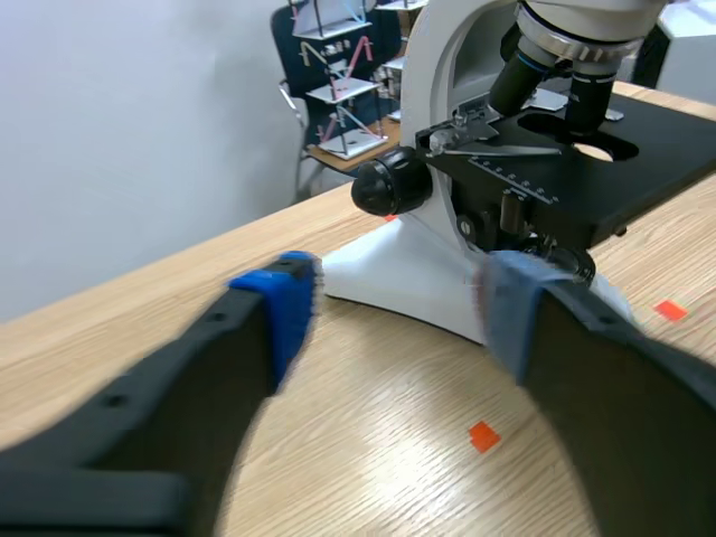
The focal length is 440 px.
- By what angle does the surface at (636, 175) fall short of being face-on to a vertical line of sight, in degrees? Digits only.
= 2
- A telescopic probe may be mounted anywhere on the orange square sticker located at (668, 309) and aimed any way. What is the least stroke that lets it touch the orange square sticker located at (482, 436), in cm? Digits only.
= 19.6
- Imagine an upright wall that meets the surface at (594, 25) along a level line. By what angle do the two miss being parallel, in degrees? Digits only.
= 17
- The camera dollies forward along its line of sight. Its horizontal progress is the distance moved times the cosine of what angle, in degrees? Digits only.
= 40
